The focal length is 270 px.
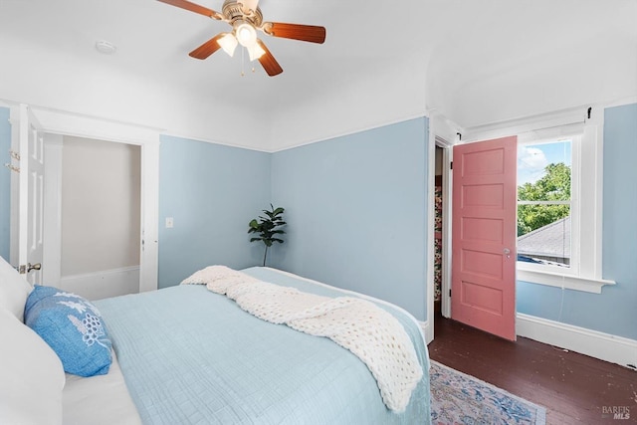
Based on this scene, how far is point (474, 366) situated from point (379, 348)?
164 centimetres

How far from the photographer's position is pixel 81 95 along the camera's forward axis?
2.42 metres

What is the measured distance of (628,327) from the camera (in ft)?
6.97

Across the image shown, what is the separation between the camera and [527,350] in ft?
7.78

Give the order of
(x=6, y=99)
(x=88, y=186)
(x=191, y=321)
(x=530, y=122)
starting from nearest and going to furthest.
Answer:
(x=191, y=321)
(x=6, y=99)
(x=530, y=122)
(x=88, y=186)

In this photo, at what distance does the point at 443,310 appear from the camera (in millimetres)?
3146

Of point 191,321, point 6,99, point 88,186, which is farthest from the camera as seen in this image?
point 88,186

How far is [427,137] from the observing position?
242 centimetres

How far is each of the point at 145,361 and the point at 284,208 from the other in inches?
110

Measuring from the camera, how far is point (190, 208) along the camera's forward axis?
3096 mm

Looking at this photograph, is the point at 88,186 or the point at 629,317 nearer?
the point at 629,317

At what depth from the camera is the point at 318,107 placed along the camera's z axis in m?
3.26

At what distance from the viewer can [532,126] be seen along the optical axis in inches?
102

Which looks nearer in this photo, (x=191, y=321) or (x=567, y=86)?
(x=191, y=321)

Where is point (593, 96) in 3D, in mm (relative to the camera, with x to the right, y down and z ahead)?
(2332, -987, 2254)

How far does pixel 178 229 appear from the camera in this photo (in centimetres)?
301

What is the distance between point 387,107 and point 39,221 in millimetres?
3212

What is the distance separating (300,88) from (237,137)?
1083mm

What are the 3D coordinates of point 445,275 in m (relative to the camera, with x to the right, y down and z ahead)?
(1.49, 0.74, 3.12)

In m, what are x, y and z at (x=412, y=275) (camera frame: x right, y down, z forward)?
(0.88, 0.58, 2.48)

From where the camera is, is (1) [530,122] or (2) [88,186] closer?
(1) [530,122]

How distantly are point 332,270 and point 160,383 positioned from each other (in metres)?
2.37

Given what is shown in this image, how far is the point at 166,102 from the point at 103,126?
2.19ft
